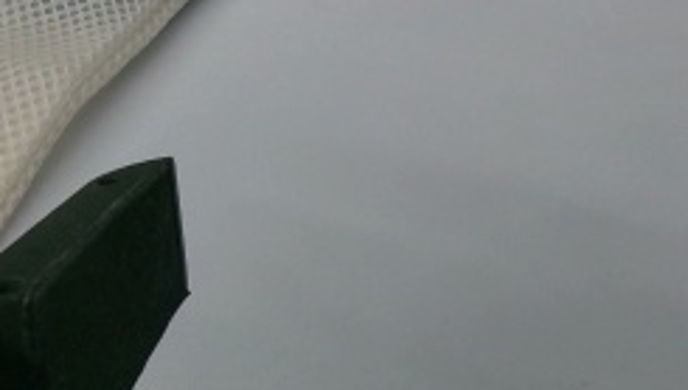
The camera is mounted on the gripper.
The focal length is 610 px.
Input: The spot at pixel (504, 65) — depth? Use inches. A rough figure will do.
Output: 9 in
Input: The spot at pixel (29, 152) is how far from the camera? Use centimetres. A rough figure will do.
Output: 18 cm
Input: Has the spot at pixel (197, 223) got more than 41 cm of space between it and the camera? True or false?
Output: false
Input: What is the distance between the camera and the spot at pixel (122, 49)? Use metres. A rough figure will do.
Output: 0.21 m
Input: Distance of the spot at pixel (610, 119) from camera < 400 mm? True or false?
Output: true
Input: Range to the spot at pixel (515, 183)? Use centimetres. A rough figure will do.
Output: 18 cm
